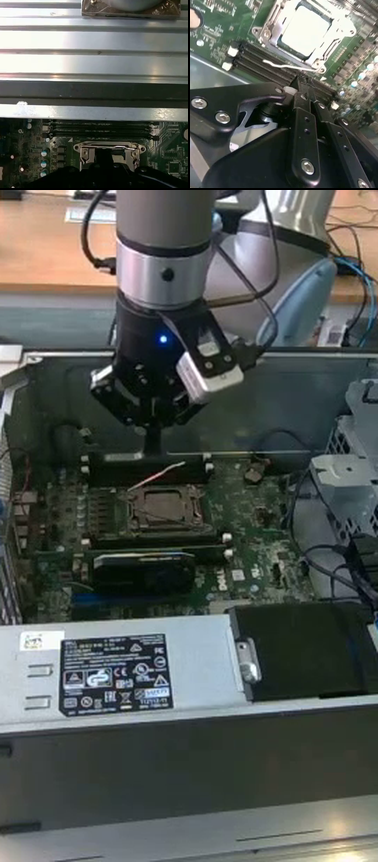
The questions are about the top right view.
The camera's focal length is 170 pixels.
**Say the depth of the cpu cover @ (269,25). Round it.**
18 centimetres from the camera.

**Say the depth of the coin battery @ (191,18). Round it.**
18 centimetres from the camera.

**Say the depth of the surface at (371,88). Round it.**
22 centimetres from the camera.

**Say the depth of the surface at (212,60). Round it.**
21 centimetres from the camera.

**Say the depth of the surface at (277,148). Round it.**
7 centimetres from the camera.

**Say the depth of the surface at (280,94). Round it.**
11 centimetres from the camera.

